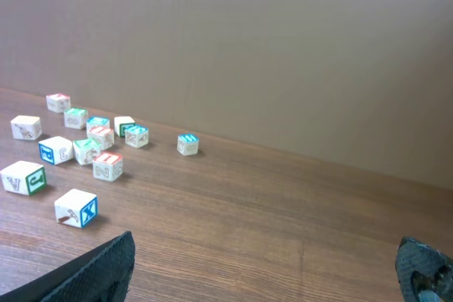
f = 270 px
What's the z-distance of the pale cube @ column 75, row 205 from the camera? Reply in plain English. The camera is 30.5 centimeters from the pale cube @ column 75, row 205.
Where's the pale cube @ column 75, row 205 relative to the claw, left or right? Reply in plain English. From what I can see, left.
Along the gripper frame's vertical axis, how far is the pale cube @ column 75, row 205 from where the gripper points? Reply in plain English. The gripper's vertical error to the pale cube @ column 75, row 205, expressed in its own frame, is 11.3 centimeters down.
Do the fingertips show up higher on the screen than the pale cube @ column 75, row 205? No.
